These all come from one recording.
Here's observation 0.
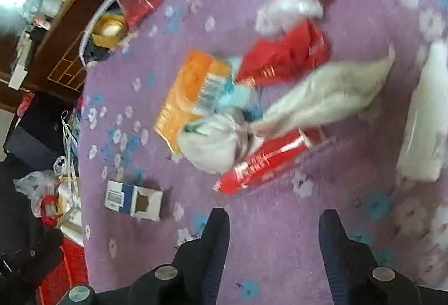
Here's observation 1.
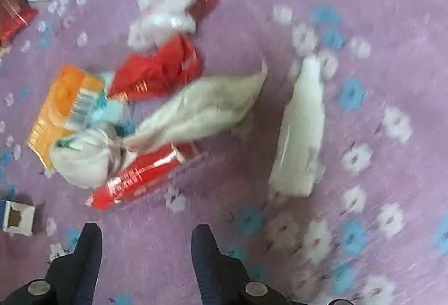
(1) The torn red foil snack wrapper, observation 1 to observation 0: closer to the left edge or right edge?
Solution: right edge
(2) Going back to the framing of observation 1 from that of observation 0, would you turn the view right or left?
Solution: right
